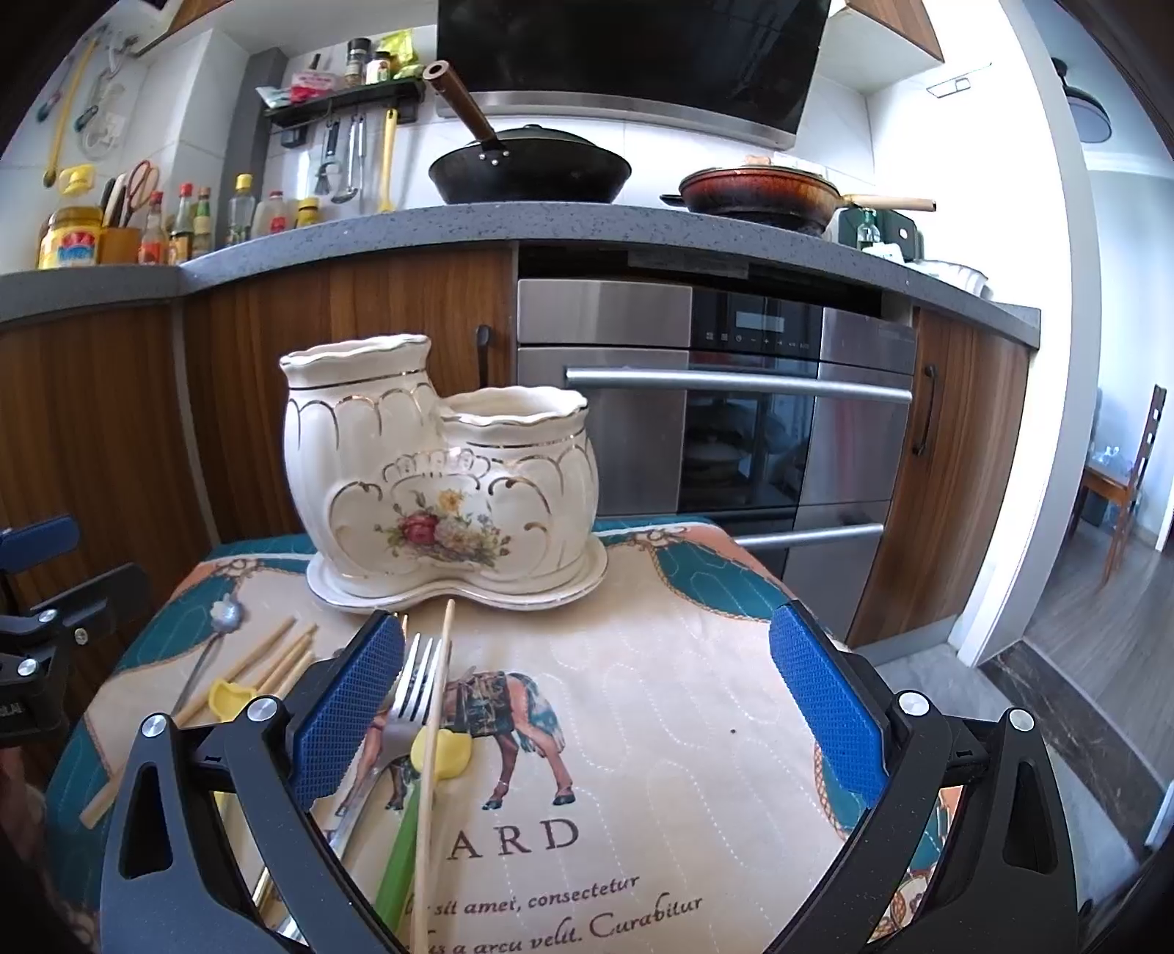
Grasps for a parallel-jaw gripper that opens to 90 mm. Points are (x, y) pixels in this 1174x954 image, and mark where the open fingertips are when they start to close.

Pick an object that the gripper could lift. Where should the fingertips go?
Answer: [[404, 762], [469, 767]]

